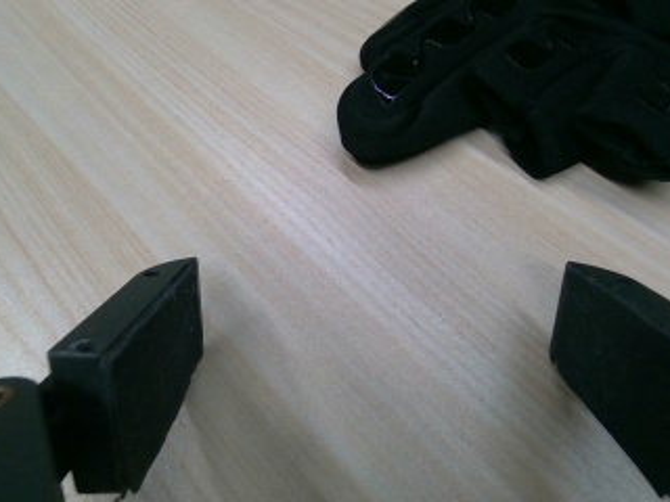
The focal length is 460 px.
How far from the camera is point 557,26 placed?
13.6cm

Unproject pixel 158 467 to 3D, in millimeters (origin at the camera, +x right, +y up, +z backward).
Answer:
(-36, -44, -92)

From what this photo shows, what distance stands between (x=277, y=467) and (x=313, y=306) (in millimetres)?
36

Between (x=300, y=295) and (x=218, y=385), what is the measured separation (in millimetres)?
27

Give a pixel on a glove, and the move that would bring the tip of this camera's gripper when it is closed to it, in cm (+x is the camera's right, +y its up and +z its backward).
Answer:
[560,84], offset (5.4, 5.2, -1.3)

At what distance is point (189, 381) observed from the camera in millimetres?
96

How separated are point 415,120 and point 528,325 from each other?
6.0cm

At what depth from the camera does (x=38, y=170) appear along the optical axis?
0.128 metres

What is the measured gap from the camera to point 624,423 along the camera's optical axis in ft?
0.219

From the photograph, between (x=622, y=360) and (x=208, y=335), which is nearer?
(x=622, y=360)

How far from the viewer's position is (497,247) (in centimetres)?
11.7

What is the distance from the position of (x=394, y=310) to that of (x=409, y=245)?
0.060 feet

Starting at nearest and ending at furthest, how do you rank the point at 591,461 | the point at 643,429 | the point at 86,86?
the point at 643,429 < the point at 591,461 < the point at 86,86

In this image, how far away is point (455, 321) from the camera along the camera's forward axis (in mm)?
107

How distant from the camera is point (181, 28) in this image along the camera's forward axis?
0.159 metres

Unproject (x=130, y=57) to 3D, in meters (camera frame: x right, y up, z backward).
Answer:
(-0.068, 0.065, -0.151)

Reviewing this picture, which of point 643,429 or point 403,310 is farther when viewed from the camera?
point 403,310

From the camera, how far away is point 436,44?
0.130 meters
